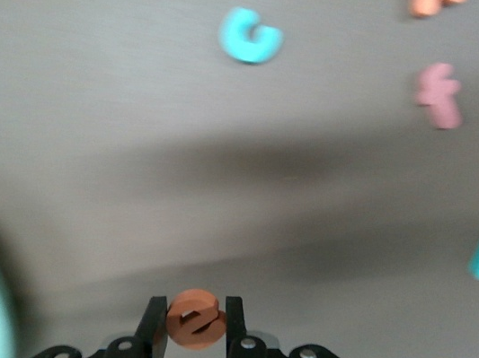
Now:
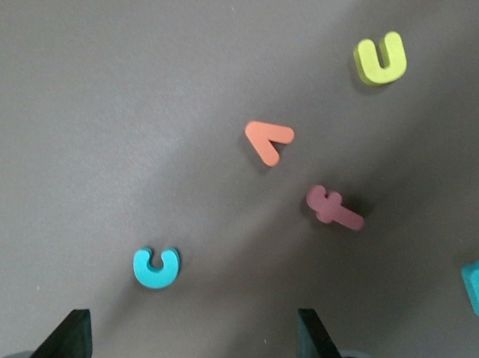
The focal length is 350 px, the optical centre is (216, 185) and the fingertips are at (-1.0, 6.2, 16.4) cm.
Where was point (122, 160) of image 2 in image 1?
out of view
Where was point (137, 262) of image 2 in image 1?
[230, 21]
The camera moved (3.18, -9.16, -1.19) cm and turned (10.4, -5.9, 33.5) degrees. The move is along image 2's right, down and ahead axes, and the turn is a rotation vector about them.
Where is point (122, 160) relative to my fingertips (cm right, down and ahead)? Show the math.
Match in image 1: out of view, so can't triangulate
Depth by eye ≈ 19.3 cm
Right of the camera = (x - centre x) × depth / focal length = (122 - 216) × 19.3 / 350 = -5.2 cm
Down from the camera = (y - centre y) × depth / focal length = (160 - 185) × 19.3 / 350 = -1.4 cm
Offset = (right, down, depth) - fingertips = (-5.2, -1.4, 19.3) - (-1.0, 6.2, 16.4) = (-4.2, -7.6, 2.9) cm
Between the fingers? no
